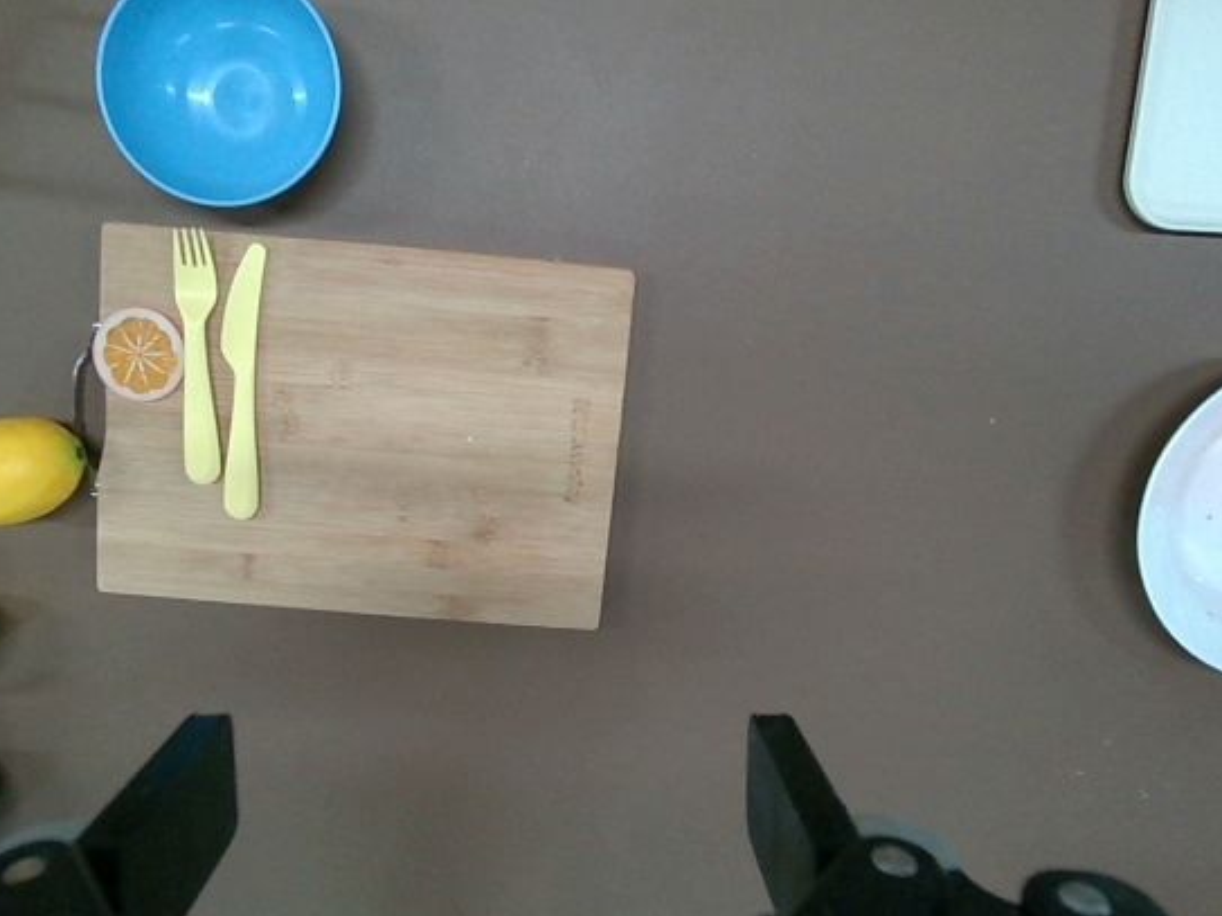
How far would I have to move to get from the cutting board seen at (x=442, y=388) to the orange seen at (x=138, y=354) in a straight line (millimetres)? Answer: They're about 189 mm apart.
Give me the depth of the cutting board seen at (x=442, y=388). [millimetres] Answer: I'd estimate 551 mm.
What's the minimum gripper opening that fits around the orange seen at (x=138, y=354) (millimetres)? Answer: Around 55 mm, I'd say.
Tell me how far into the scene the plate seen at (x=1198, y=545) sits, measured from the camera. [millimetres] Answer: Somewhere near 597 mm.
